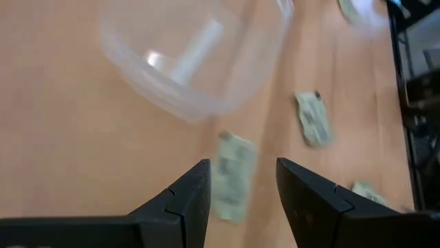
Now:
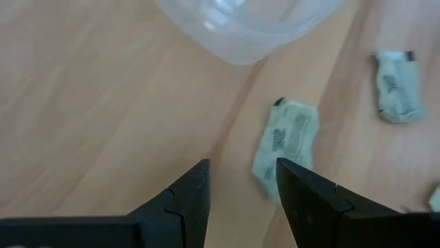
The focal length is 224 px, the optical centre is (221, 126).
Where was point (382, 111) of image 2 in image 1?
[307, 139]
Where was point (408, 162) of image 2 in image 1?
[332, 174]
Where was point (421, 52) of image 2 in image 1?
[323, 93]
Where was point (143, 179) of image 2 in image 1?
hidden
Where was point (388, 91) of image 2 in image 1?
[309, 124]
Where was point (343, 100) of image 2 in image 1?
[279, 136]
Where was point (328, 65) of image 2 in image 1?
[264, 111]
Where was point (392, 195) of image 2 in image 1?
hidden
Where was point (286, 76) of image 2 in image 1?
[234, 125]
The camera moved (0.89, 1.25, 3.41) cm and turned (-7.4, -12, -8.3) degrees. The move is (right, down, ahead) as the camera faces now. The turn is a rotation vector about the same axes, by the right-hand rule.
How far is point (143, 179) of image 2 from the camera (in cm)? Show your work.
In image 1: hidden, so can't triangulate
Estimated depth ≈ 11.1 cm
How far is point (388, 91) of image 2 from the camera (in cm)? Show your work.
In image 1: (309, 124)
Lens distortion: small
Corrected for the turn = (309, 124) rotated by (7.4, 12, 8.3) degrees = (371, 111)
Disparity in y = 111 - 91 = 20 px
Pixels from centre = 111 - 126 = -15 px
Depth = (focal length × move down - pixels from centre × move ahead) / disparity = (224 × 1.25 - (-15) × 3.41) / 20 = (280 - (-51.15)) / 20 = 331.15 / 20 = 16.6 cm
